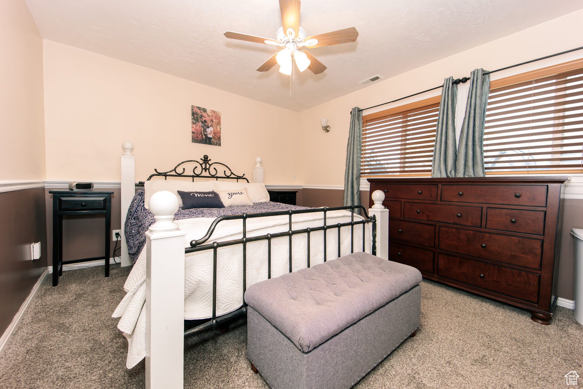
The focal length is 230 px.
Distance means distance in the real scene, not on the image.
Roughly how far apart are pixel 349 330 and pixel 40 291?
2.62m

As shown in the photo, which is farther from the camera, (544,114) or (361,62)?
(361,62)

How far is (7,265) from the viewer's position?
1.45m

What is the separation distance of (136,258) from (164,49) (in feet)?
7.14

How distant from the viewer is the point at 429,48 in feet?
7.95

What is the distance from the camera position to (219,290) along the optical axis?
47.3 inches

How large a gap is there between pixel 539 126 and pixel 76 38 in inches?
177

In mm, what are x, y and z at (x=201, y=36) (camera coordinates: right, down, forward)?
(-881, -1542, 2238)

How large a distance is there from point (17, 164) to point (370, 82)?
371cm

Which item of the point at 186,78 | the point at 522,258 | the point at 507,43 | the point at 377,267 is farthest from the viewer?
the point at 186,78

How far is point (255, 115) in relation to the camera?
391 cm

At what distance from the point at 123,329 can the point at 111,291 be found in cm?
133

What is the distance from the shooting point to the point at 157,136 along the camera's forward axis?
3000 mm

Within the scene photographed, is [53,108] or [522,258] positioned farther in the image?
[53,108]

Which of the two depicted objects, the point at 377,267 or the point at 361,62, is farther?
the point at 361,62

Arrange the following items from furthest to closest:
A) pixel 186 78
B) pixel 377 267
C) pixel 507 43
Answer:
pixel 186 78, pixel 507 43, pixel 377 267

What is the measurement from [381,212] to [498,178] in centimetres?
98

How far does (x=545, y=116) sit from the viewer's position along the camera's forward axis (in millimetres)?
2002

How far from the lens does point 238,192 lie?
9.55 feet

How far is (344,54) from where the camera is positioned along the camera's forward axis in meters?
2.54

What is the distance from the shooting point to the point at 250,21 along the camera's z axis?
6.74 ft

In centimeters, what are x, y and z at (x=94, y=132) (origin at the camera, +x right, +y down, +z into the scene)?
(-224, -71, 261)

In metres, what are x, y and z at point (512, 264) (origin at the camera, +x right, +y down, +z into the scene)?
(1.72, 0.54, 1.79)
